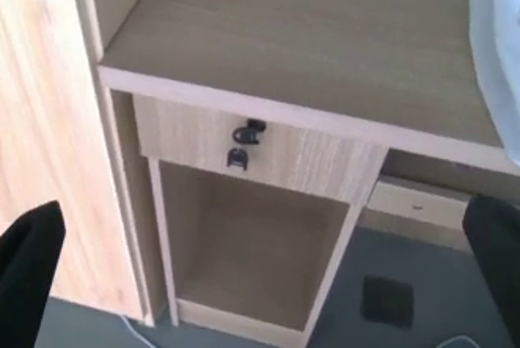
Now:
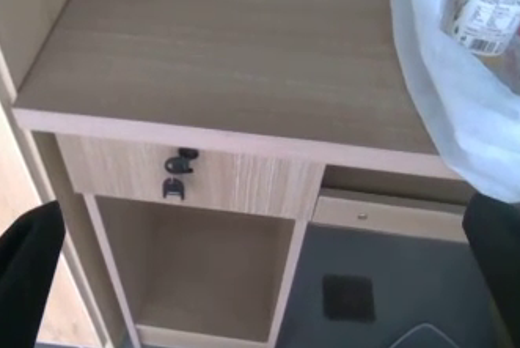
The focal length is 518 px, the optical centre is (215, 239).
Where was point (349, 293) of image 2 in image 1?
[389, 297]
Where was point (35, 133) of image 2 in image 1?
[114, 92]
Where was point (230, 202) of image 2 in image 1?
[289, 179]
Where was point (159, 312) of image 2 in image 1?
[201, 289]
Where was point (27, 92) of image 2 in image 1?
[113, 52]
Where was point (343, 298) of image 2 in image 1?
[382, 301]
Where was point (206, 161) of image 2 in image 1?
[272, 134]
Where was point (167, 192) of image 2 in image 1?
[231, 162]
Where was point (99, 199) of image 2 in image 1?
[163, 164]
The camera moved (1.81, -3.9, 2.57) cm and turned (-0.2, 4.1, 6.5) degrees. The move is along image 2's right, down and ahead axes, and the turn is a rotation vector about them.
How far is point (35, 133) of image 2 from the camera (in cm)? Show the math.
In image 1: (114, 92)
Lens distortion: small
Corrected for the turn = (114, 92) rotated by (0.2, -4.1, -6.5) degrees = (58, 102)
Parallax in y = 102 - 133 = -31 px
Pixels from centre = 102 - 239 = -137 px
Depth = (focal length * move down - pixels from centre * move ahead) / parallax = (518 * (-3.9) - (-137) * 2.57) / (-31) = (-2020.2 - (-352.09)) / (-31) = -1668.11 / (-31) = 53.8 cm
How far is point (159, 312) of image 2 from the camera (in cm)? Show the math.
In image 1: (201, 289)
Lens distortion: small
Corrected for the turn = (201, 289) rotated by (0.2, -4.1, -6.5) degrees = (170, 291)
Parallax in y = 291 - 312 = -21 px
Pixels from centre = 291 - 239 = 52 px
Depth = (focal length * move down - pixels from centre * move ahead) / parallax = (518 * (-3.9) - 52 * 2.57) / (-21) = (-2020.2 - 133.64) / (-21) = -2153.84 / (-21) = 102.6 cm
